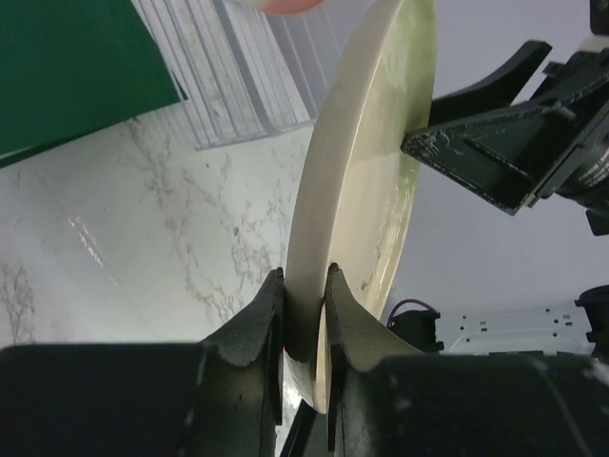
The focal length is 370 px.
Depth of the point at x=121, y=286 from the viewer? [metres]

That's 0.302 metres.

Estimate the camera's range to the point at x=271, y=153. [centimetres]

Close to 56.0 centimetres.

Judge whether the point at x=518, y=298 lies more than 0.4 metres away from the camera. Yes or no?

Yes.

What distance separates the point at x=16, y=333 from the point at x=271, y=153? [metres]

0.395 metres or so.

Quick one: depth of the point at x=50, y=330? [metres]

Approximately 0.249 metres.

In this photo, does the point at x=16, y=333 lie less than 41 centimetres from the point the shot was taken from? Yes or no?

Yes.

